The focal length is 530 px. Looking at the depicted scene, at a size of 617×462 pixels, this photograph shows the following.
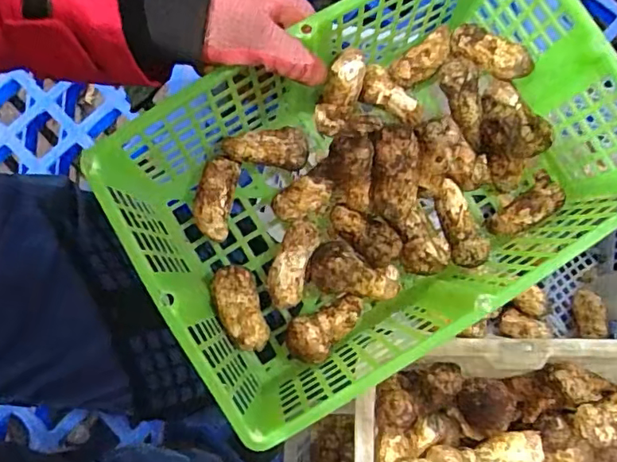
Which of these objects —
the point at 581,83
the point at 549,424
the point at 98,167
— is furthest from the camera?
the point at 549,424

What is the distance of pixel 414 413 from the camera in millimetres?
419

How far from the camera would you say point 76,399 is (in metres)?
0.43

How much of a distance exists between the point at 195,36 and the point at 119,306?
0.689 feet

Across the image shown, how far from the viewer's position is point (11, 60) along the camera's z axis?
32.8 cm

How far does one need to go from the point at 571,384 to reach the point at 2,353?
441mm

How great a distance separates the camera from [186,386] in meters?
0.43

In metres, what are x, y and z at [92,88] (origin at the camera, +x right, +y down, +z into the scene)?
(-0.386, -0.255, 0.948)

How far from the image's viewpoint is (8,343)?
0.40 m

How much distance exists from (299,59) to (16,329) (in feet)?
0.95

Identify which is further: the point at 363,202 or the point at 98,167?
the point at 363,202

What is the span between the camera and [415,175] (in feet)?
1.26

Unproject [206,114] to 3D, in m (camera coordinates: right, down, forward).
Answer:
(-0.072, -0.082, 0.371)

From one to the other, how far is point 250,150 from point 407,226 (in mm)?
133

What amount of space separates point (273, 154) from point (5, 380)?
10.70 inches

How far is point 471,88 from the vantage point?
417 millimetres

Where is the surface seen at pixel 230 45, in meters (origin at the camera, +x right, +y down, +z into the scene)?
(-0.047, -0.111, 0.318)

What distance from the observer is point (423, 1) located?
1.319ft

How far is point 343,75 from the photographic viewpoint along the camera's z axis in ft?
1.29

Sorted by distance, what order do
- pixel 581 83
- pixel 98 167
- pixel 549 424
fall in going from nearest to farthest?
pixel 98 167
pixel 581 83
pixel 549 424

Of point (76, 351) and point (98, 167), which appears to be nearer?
point (98, 167)

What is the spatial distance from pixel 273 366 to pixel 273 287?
6.8 centimetres
